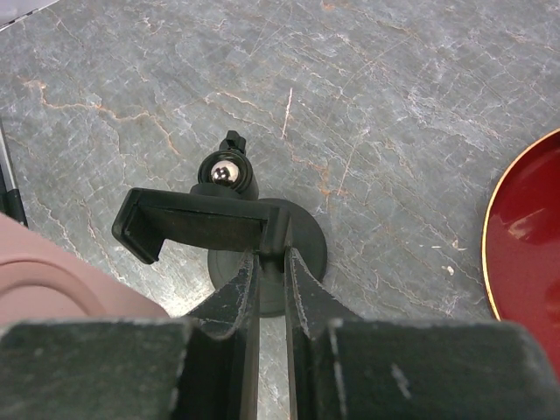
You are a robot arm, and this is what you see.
**Estimate the distance between the camera and the spot at (161, 100). Give it in cm.**
41.3 cm

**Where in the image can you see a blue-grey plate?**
Not in the image

**70 cm: is the red tray farther than that from the camera?**
No

